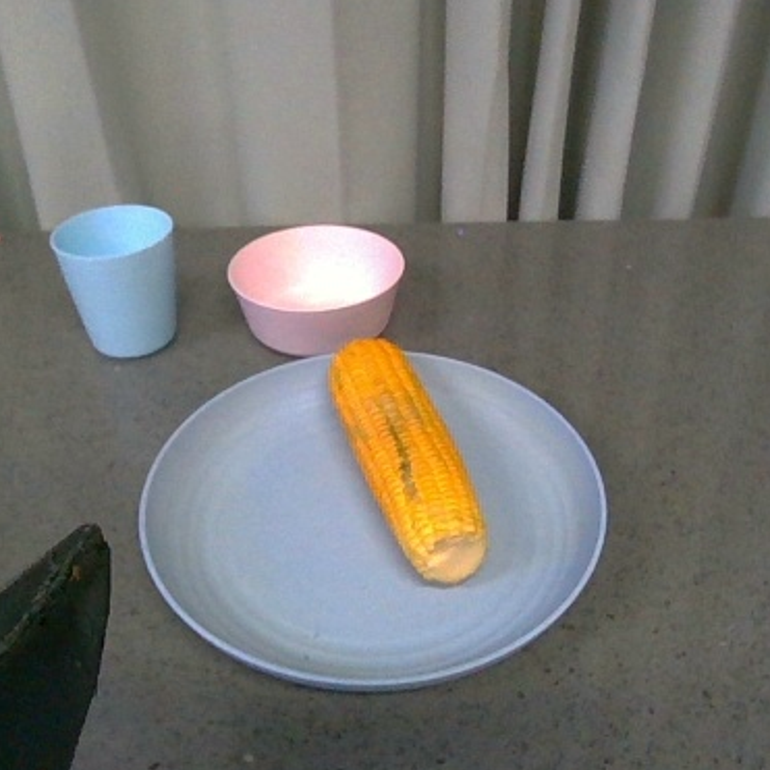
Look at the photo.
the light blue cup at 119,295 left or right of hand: left
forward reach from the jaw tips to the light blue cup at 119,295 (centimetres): 38.6
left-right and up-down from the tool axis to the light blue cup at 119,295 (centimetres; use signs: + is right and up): (-17.1, -15.3)
